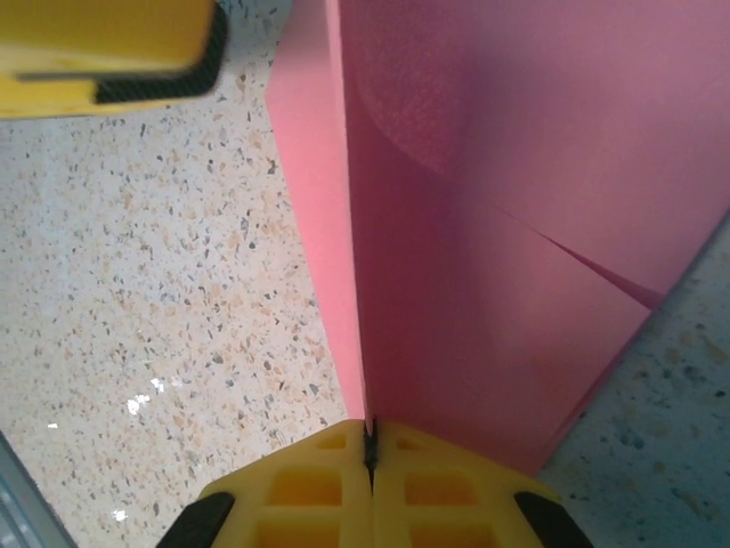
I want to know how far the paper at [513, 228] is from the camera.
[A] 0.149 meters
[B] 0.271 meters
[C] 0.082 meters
[C]
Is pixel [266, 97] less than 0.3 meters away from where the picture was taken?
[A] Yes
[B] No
[A]
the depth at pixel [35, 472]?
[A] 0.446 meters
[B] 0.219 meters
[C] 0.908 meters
[B]
